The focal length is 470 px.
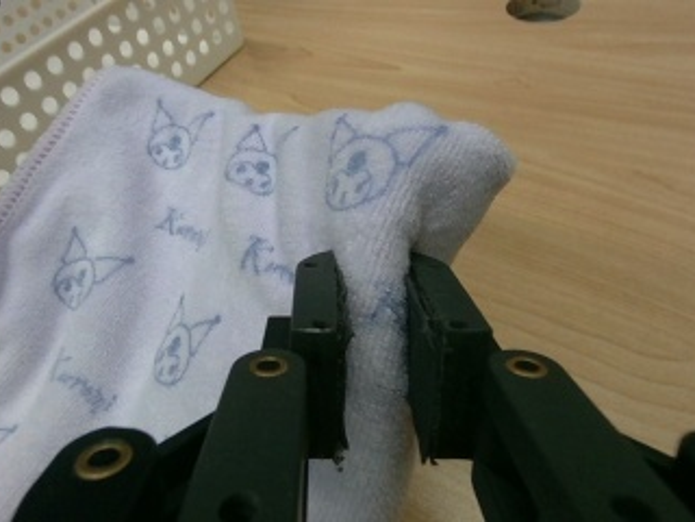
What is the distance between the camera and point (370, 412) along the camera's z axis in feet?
0.283

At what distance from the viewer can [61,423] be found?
121 millimetres

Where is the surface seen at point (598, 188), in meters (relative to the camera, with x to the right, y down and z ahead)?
(0.120, -0.035, 0.230)

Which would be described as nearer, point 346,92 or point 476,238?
point 476,238

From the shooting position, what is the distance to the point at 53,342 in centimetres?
13.7

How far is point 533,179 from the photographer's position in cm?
24.0

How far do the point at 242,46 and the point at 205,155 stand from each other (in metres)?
0.252

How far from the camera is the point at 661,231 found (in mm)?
210

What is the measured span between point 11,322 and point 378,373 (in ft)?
0.401

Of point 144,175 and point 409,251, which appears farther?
point 144,175

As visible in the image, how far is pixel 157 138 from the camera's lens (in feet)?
0.542

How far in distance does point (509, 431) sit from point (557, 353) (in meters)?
0.134

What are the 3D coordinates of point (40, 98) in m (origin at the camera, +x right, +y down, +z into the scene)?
(-0.164, -0.086, 0.243)

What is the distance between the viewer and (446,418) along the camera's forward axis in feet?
0.250

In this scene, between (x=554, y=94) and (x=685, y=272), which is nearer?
(x=685, y=272)

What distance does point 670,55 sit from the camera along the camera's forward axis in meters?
0.285

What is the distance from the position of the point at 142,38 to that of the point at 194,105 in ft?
0.529

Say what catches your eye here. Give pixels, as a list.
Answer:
- towel (196, 249)
